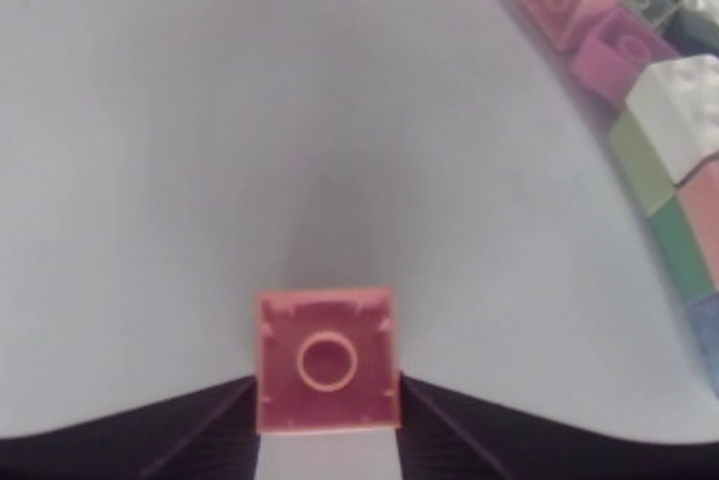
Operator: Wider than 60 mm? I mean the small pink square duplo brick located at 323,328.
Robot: No.
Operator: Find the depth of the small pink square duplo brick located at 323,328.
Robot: Approximately 0.104 m.
